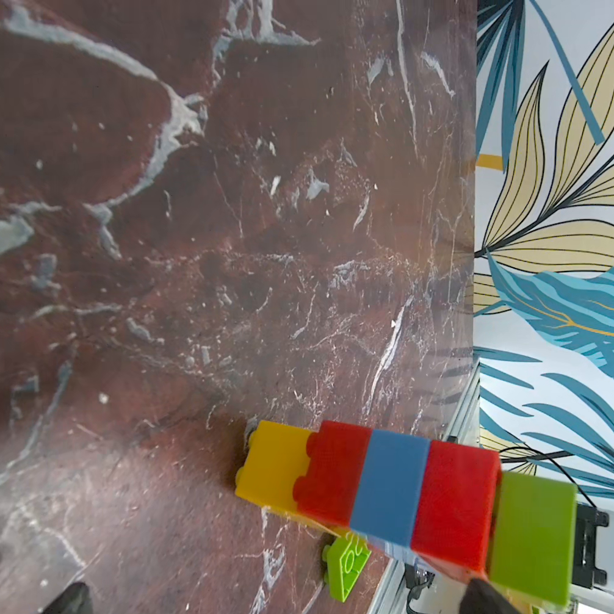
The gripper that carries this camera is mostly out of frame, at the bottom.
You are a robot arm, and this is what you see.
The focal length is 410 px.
To be in line with the lime-green brick @ <531, 547>, the fingertips should slide 73 mm to the right.
Only counting the approach direction, the lime-green brick @ <531, 547> is forward of the fingertip plane by 20 mm.
